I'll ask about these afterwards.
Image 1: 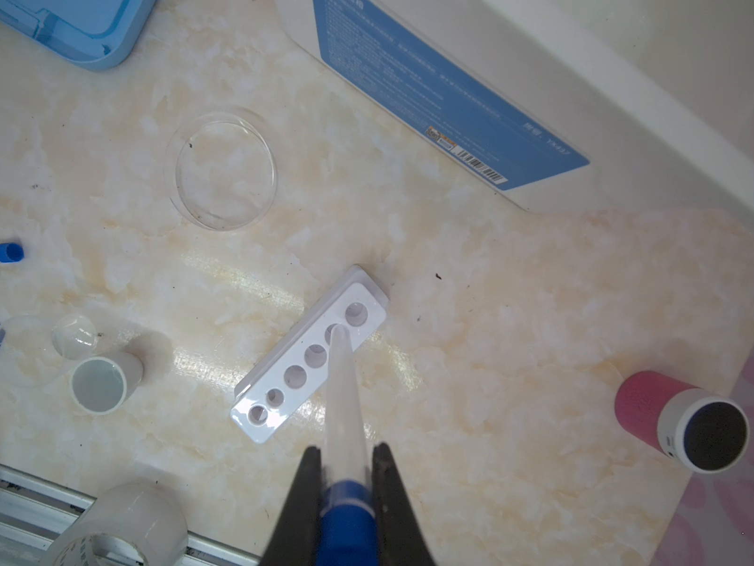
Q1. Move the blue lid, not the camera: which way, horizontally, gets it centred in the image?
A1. right

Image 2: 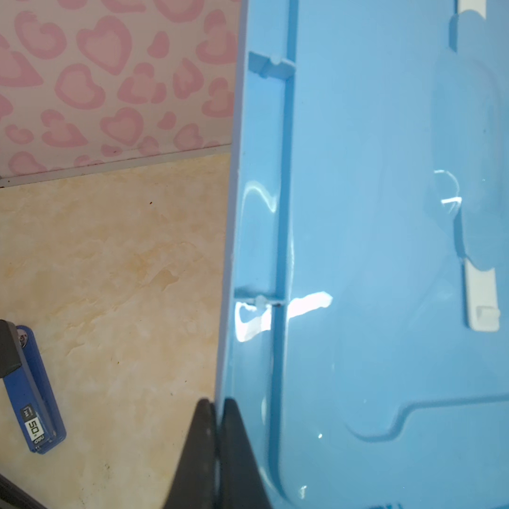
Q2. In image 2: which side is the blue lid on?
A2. right

